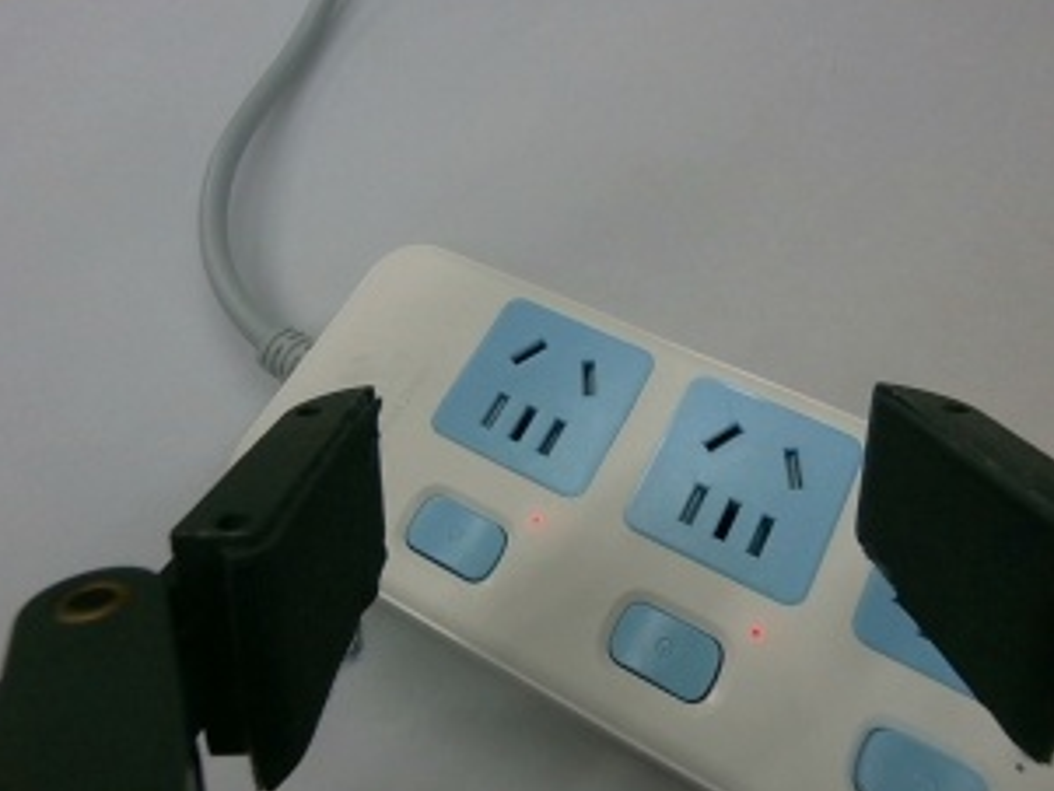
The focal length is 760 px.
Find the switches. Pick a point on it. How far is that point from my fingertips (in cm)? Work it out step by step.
Where the fingertips would meet: at (632, 425), depth ≈ 11.2 cm
Switches: at (667, 645), depth ≈ 12.7 cm
Ahead = object depth - fingertip depth = 12.7 - 11.2 = 1.5 cm
Right of the fingertips ≈ 0.7 cm
Down from the fingertips ≈ 3.8 cm
Total distance = √(ahead² + right² + down²) = √(1.5² + 0.7² + 3.8²) = 4.1 cm
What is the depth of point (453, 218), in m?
0.212
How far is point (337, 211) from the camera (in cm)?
21.7
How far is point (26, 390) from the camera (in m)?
0.199
